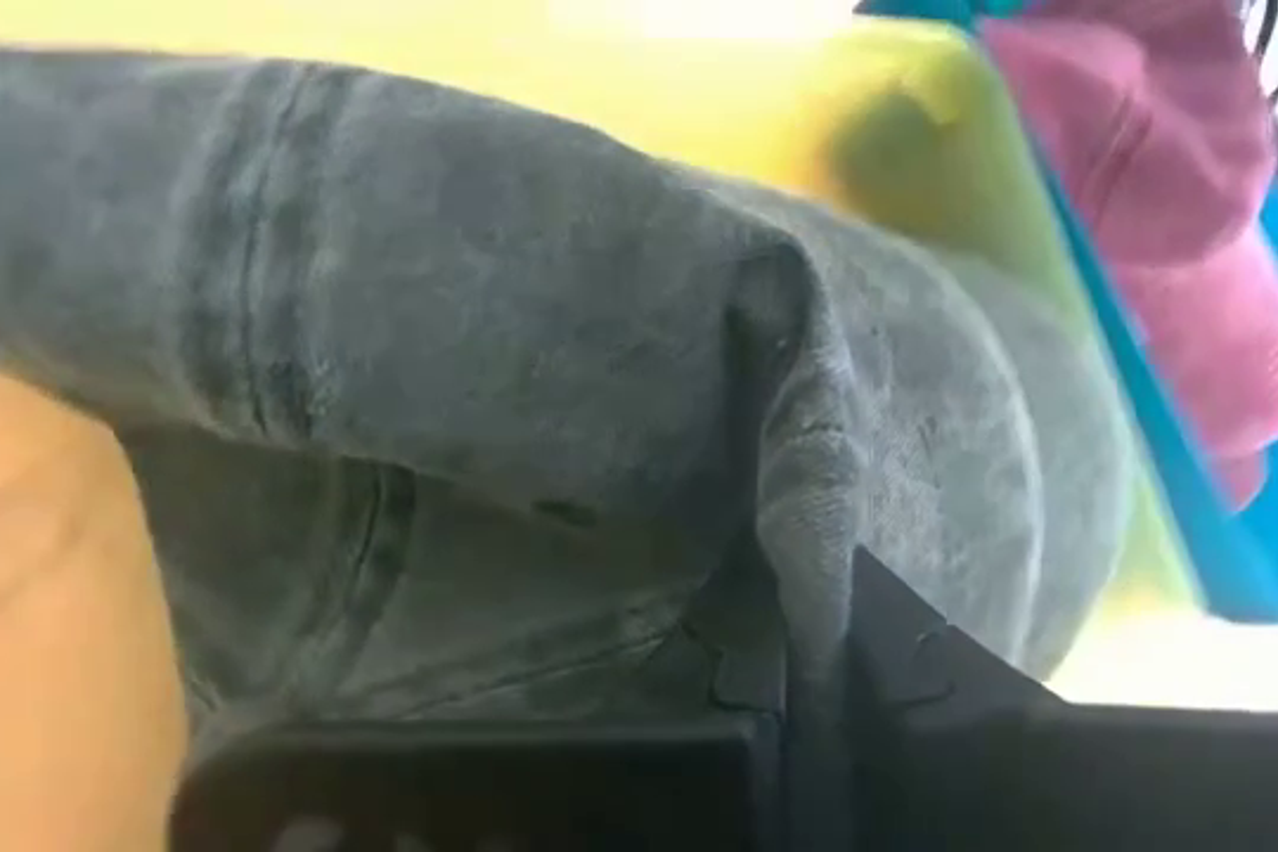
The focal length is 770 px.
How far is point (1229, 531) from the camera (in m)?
0.241
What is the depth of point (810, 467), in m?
0.092
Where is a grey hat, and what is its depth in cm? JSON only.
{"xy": [436, 308], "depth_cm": 10.5}
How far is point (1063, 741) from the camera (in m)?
0.038
